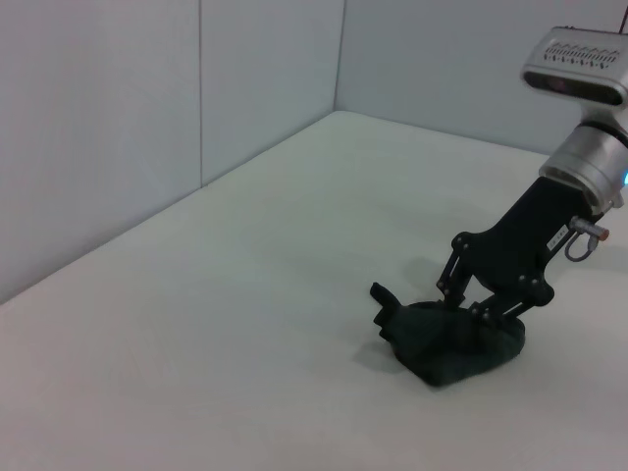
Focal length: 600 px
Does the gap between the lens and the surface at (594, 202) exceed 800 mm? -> nope
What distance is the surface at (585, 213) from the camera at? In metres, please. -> 0.446 m
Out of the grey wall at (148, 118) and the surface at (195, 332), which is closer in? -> the surface at (195, 332)
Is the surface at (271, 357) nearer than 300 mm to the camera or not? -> nope
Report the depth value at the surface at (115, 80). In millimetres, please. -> 535 mm
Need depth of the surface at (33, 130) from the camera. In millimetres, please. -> 476 mm
